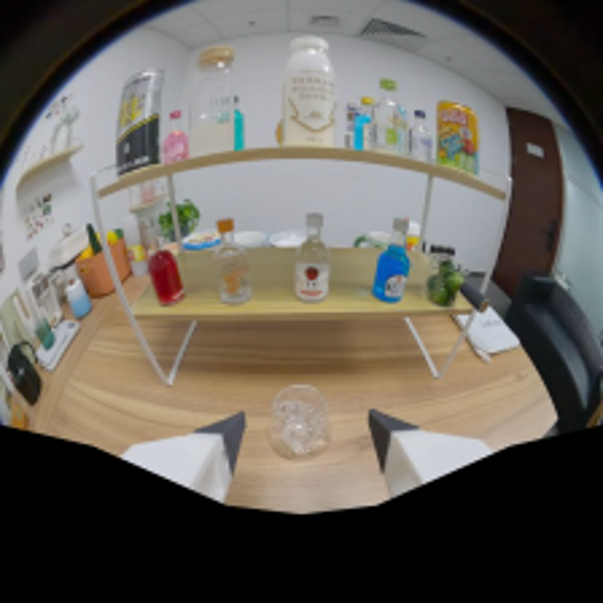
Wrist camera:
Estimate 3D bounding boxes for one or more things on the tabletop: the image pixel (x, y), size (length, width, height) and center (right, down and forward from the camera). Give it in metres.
clear glass cup: [300, 429], [0.075, 0.073, 0.077], [0.001, 0.156, 0.265] m

